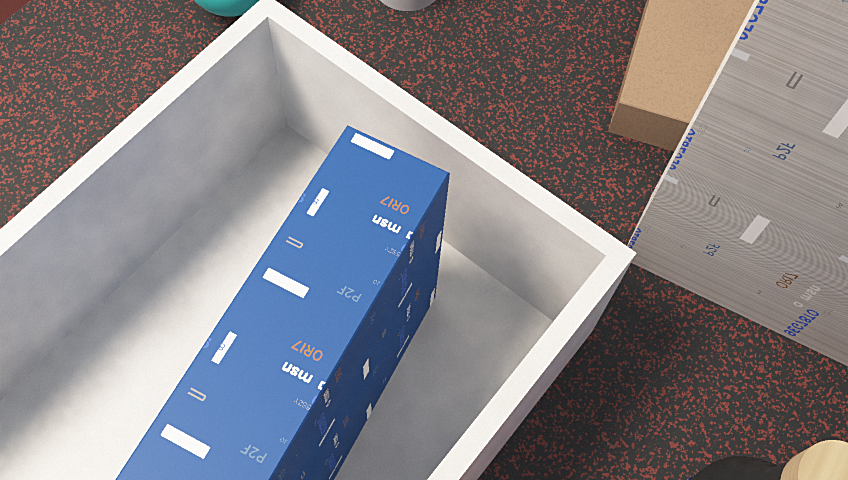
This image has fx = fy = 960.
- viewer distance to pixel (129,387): 22.7 inches
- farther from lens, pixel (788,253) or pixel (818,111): pixel (788,253)
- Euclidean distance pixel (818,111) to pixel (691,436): 9.1 inches
